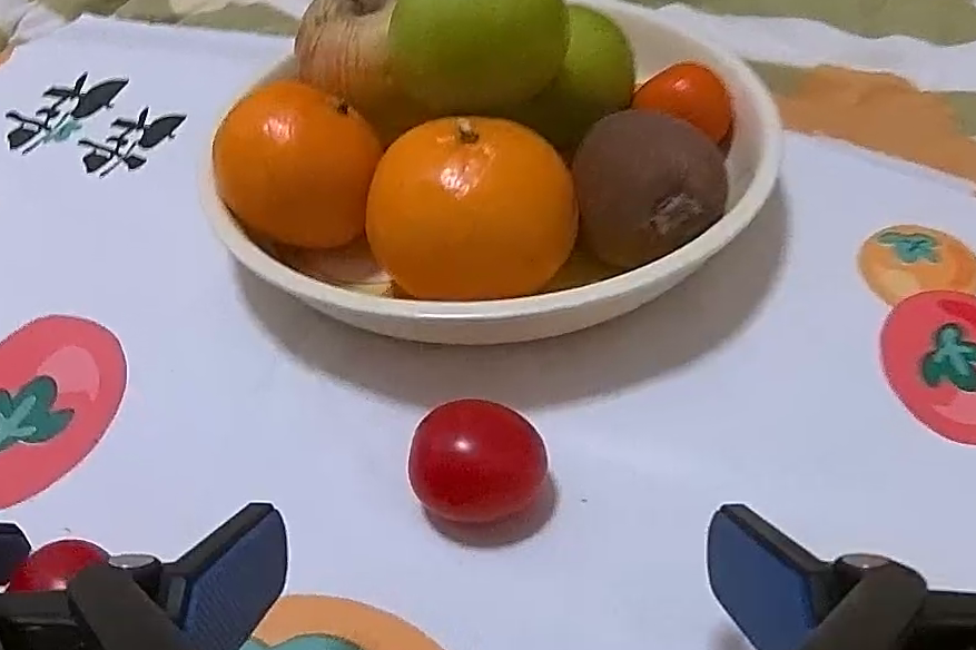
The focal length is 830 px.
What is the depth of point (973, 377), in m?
0.225
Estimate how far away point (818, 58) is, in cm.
67.5
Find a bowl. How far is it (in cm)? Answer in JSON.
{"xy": [486, 322], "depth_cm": 21.2}
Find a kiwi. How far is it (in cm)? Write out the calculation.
Position in the image: (653, 186)
Opposite edges: (576, 195), (726, 175)
Span in the image = sqrt((726 - 576)^2 + (195 - 175)^2) = 151 px
True span ≈ 4.4 cm
Depth = focal length * true span / span in the image = 830 * 4.4 / 151 = 24.2 cm
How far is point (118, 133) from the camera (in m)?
0.362
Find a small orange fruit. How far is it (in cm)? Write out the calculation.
Position in the image: (295, 156)
Opposite edges: (274, 241), (310, 87)
Span in the image = sqrt((310 - 274)^2 + (241 - 87)^2) = 158 px
True span ≈ 5.0 cm
Depth = focal length * true span / span in the image = 830 * 5.0 / 158 = 26.3 cm
